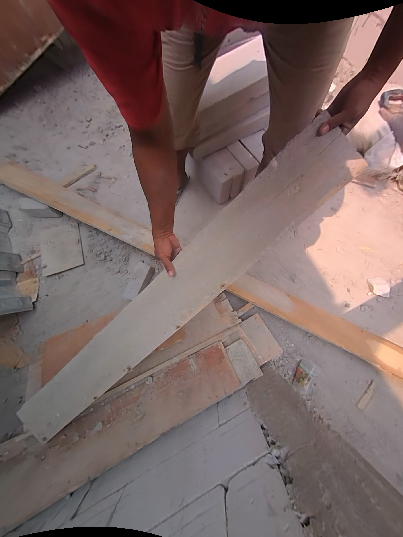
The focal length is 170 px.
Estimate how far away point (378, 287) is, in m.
0.895
